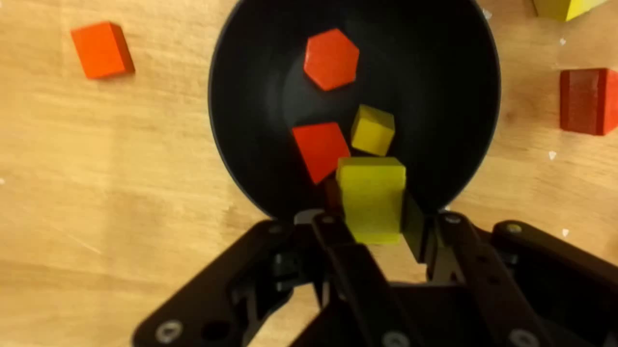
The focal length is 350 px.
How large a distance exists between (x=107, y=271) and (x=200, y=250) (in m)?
0.082

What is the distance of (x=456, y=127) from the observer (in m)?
0.241

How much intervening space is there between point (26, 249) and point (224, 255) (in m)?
0.288

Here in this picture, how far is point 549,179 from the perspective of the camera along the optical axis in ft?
0.949

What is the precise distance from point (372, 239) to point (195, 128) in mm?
174

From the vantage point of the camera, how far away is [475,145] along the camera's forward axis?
22.5 cm

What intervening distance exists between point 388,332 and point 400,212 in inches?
3.87

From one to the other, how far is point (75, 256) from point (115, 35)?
18.4 cm

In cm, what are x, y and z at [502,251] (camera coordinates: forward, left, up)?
(11.7, -6.3, -2.5)

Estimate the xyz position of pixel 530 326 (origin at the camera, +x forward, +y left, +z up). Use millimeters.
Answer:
(71, -44, -30)

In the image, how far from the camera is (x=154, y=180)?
0.284m

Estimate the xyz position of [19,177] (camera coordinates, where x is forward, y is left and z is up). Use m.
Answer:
(0.282, 0.231, -0.001)

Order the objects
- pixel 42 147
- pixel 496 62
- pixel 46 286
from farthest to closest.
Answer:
pixel 46 286 → pixel 42 147 → pixel 496 62

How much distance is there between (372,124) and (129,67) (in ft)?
0.590

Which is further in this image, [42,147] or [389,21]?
[42,147]

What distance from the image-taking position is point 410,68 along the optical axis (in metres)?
0.261

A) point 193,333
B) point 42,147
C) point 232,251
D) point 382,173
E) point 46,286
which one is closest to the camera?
point 193,333

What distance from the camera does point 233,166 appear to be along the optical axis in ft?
0.726

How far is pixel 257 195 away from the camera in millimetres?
227

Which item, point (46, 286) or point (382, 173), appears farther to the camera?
point (46, 286)

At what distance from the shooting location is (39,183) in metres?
0.283

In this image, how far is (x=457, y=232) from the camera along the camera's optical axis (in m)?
0.117

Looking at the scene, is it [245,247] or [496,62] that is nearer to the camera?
[245,247]
